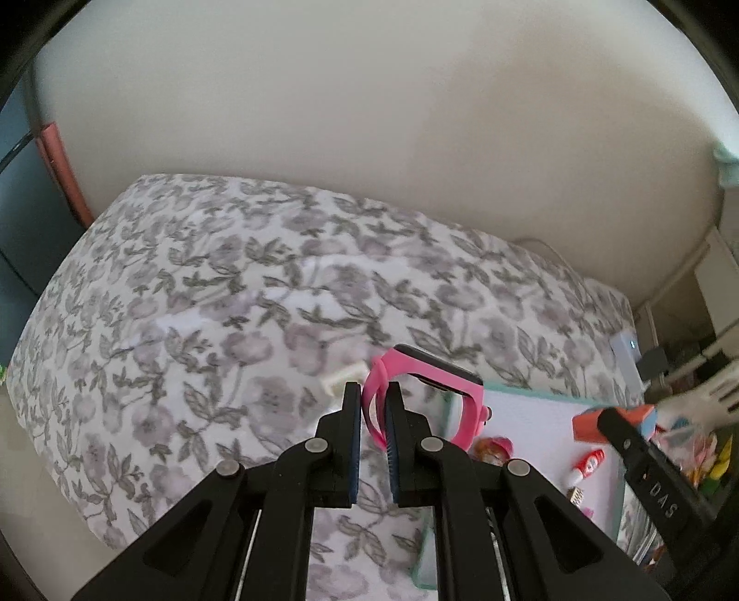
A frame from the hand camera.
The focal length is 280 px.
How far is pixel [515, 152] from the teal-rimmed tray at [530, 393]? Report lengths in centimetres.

35.5cm

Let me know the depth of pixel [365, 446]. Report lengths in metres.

0.277m

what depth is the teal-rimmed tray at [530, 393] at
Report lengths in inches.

11.3in

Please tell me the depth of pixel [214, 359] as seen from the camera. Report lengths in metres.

0.310m

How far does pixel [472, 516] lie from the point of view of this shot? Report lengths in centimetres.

4.7cm

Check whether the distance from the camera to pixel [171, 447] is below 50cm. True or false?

True

